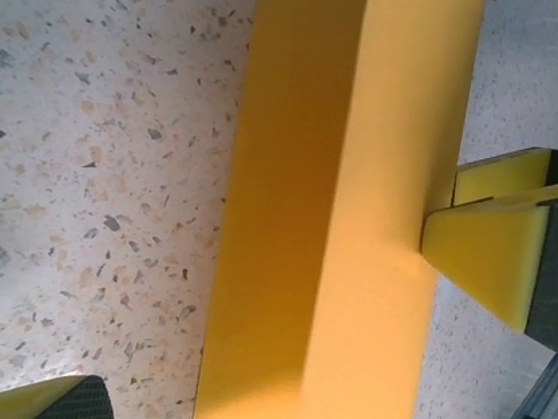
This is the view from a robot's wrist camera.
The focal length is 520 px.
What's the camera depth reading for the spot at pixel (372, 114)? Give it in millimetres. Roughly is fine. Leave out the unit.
133

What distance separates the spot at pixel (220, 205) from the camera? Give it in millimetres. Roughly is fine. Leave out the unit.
166

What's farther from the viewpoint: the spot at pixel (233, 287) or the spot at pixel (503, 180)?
spot at pixel (503, 180)

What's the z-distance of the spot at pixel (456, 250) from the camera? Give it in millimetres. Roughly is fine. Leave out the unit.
150

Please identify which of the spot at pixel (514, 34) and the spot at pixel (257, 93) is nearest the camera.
spot at pixel (257, 93)

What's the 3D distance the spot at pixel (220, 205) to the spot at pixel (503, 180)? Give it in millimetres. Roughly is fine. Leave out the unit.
122

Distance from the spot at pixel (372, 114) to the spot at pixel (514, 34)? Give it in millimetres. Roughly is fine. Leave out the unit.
275

